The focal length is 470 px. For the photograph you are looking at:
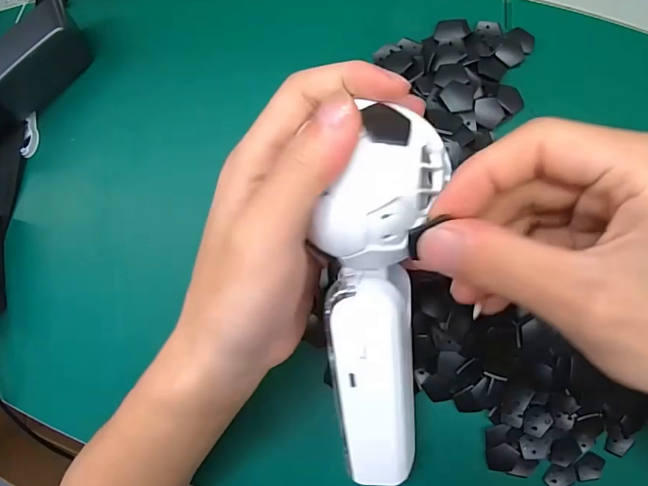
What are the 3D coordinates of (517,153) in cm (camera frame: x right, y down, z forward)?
(5.3, -2.6, 12.0)

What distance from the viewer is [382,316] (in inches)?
6.72

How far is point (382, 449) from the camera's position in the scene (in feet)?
0.635

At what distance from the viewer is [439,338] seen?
22.8 centimetres

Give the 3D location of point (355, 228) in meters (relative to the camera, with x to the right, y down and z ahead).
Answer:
(0.010, -0.005, 0.150)

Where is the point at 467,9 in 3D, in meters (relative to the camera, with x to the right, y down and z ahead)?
(0.083, -0.149, 0.256)

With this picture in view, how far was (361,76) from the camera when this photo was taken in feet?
0.499

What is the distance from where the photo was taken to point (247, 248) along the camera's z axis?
141 millimetres

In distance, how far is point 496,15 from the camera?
0.254m

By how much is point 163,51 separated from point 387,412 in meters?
0.273

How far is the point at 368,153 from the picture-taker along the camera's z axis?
0.146 meters

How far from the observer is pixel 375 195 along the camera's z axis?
14.6 centimetres

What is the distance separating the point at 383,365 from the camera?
17.7 centimetres
